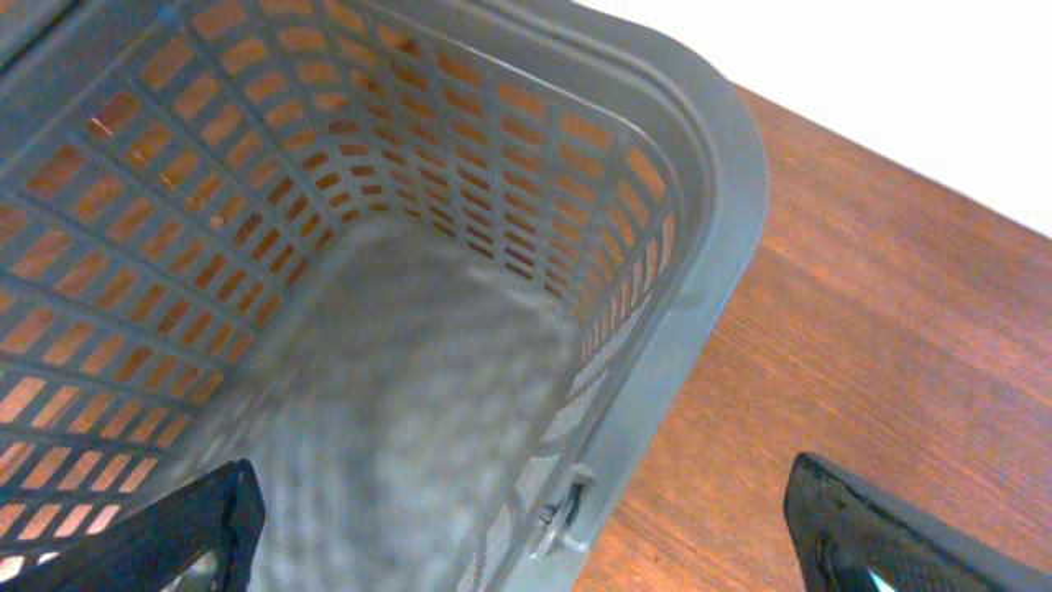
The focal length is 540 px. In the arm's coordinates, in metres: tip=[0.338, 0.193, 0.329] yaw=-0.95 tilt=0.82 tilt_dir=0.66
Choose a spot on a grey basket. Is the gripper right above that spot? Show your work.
Grey basket: pixel (227, 125)
Where the gripper would land: (532, 493)
Offset right in the picture: about -0.197 m
Offset up in the picture: about 0.216 m
Picture right, in the arm's axes = (cos(yaw), sin(yaw)) = (cos(-0.95), sin(-0.95)) = (0.582, -0.813)
Picture up, in the arm's axes = (-sin(yaw), cos(yaw)) = (0.813, 0.582)
Move = offset right * picture right + offset up * picture up = -0.197 * (0.582, -0.813) + 0.216 * (0.813, 0.582) = (0.061, 0.286) m
New position = tip + move = (0.338, 0.193) + (0.061, 0.286) = (0.399, 0.479) m
Distance to move = sqrt(0.061^2 + 0.286^2) = 0.292 m
Lined up (within 0.02 m)? 0.292 >= 0.02, so no
